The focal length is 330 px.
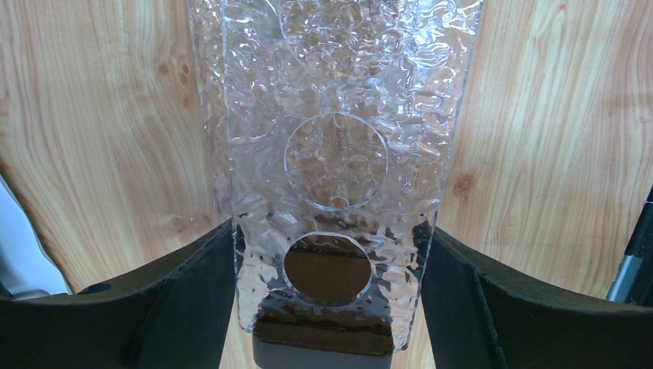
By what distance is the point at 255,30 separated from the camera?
97 millimetres

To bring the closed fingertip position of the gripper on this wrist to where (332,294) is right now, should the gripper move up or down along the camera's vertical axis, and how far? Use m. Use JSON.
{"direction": "down", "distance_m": 0.022}

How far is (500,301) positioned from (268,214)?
0.077 metres

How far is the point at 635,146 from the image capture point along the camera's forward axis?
0.621 ft

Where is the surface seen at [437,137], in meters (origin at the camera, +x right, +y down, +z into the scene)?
(0.033, -0.016, 0.105)

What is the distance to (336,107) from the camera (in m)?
0.104

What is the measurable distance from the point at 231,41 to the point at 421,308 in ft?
0.691

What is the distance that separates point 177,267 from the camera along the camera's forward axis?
0.089m

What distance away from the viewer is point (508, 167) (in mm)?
193

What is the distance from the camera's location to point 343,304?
0.124 meters

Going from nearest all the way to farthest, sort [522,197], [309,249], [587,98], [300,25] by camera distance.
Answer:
[300,25] < [309,249] < [587,98] < [522,197]

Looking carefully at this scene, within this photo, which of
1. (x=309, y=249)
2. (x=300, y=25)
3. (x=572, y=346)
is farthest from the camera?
(x=309, y=249)

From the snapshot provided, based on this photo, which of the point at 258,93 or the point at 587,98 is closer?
the point at 258,93

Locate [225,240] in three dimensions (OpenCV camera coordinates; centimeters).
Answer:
(-3.8, 1.9, 11.9)

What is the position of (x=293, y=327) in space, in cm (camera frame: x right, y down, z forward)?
(-1.5, 5.5, 13.1)

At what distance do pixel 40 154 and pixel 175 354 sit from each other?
0.176 metres

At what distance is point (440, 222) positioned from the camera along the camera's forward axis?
20.8cm

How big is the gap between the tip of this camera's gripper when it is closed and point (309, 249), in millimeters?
31

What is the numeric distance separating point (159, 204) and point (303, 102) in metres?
0.141

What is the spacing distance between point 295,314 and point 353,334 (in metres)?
0.024

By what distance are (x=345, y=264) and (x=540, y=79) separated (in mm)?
145

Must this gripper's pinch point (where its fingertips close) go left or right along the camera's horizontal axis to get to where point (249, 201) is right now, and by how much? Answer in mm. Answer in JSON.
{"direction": "left", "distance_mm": 28}

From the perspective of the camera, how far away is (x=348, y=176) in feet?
0.367

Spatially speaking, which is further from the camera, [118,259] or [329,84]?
[118,259]

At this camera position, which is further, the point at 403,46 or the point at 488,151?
the point at 488,151

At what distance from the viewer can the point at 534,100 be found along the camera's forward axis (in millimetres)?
178

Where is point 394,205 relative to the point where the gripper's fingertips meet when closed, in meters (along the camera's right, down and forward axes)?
(0.023, -0.011, -0.034)
